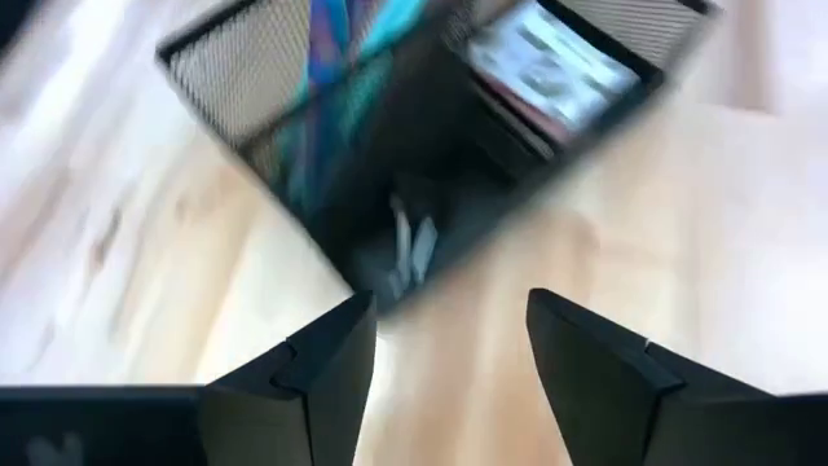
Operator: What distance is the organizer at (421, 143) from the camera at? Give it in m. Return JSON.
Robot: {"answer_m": 0.190}
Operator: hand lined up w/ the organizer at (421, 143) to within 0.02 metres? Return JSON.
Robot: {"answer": false}
